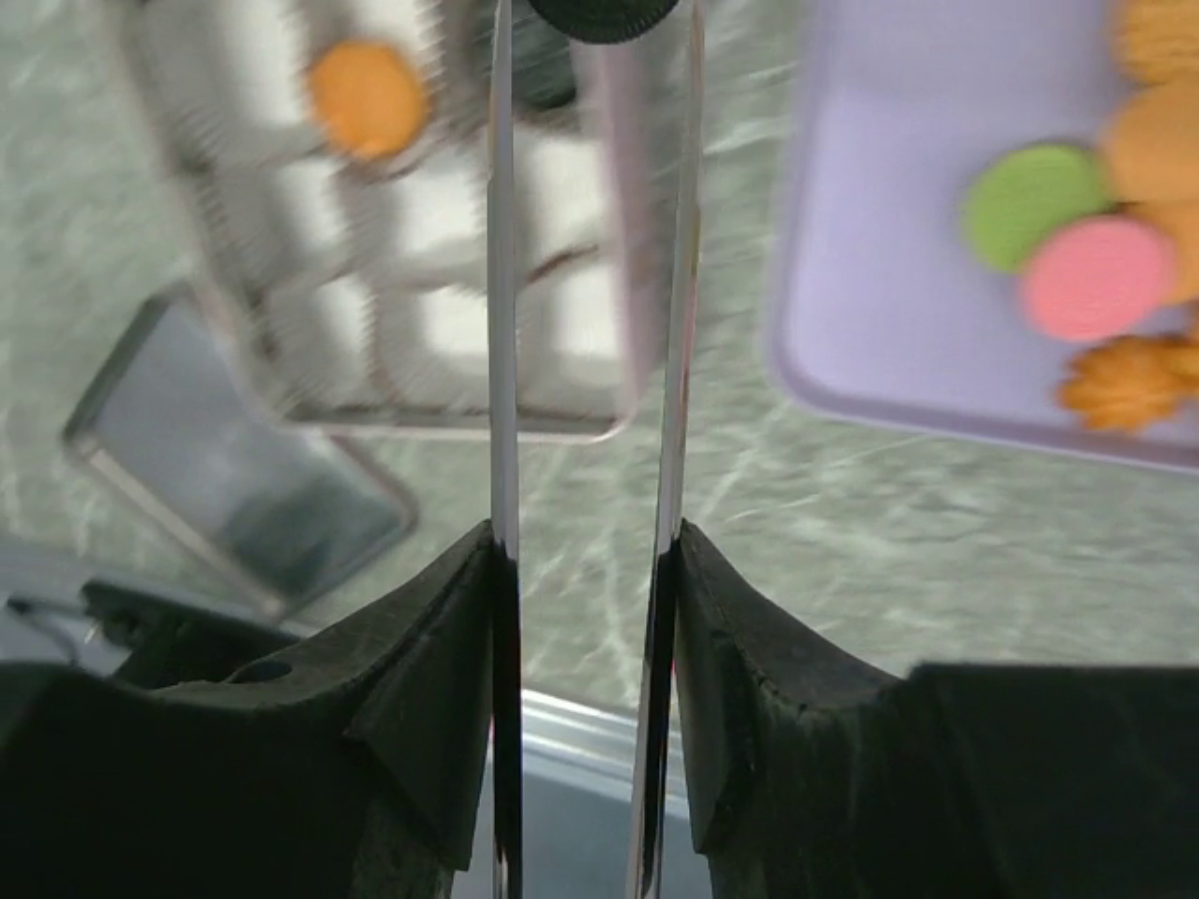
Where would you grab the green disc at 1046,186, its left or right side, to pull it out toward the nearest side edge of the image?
Right.
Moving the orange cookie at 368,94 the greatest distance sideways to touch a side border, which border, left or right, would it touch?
Right.
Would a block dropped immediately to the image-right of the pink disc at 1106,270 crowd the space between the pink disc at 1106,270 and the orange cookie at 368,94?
No.
